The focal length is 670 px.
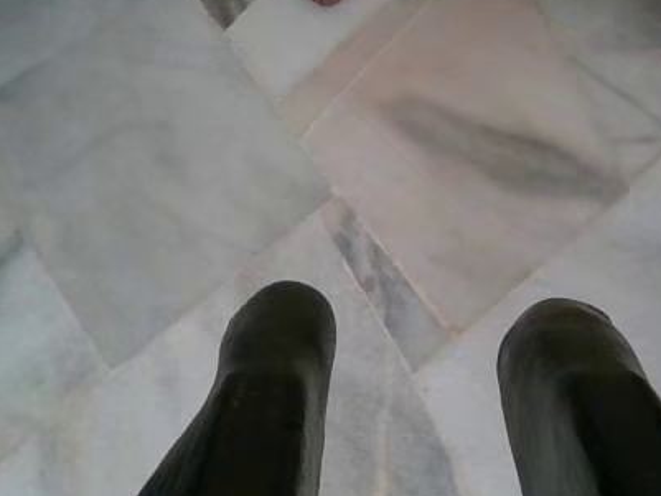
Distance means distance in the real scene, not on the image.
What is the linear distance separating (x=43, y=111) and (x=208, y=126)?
0.23 metres

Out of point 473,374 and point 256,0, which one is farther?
point 256,0

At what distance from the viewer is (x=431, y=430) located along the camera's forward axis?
0.64 metres

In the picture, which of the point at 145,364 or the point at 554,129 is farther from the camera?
the point at 145,364

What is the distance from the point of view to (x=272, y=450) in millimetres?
65

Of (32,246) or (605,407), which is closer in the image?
(605,407)

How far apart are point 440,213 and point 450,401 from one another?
0.614 ft

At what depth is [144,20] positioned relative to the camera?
81.9 centimetres

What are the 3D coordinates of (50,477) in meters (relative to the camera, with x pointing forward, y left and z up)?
(0.742, 0.310, -0.254)

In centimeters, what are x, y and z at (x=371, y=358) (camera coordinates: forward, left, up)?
(66.8, -4.1, -11.1)

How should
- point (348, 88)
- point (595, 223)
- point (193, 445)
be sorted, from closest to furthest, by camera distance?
point (193, 445), point (595, 223), point (348, 88)

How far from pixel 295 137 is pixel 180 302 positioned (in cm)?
21.6

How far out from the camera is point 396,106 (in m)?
0.71

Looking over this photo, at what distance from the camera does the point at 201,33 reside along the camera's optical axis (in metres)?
0.79

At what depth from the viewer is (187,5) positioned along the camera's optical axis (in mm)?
802

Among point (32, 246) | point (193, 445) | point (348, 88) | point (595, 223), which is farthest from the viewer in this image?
point (32, 246)

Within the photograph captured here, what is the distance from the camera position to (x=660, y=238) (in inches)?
24.43

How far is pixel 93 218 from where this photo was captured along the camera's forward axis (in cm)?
78.9

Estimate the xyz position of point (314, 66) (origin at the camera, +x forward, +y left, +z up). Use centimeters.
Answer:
(73.9, 1.7, 19.2)

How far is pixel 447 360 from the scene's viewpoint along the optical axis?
0.65 m

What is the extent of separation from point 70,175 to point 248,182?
0.748 ft

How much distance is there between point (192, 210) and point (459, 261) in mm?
297

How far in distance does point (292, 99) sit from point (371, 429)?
1.171ft
